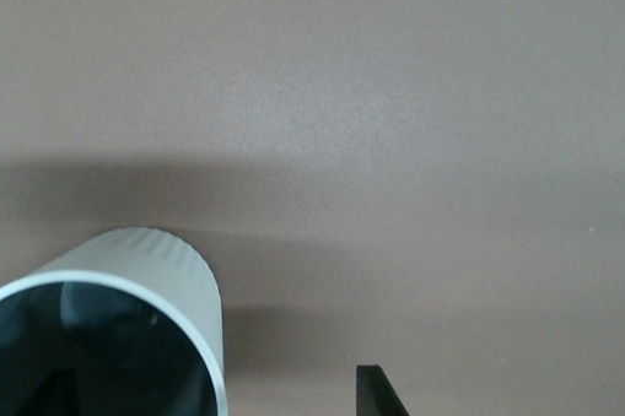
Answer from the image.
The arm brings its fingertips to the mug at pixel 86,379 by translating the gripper 6 centimetres left, 2 centimetres down and 4 centimetres forward.
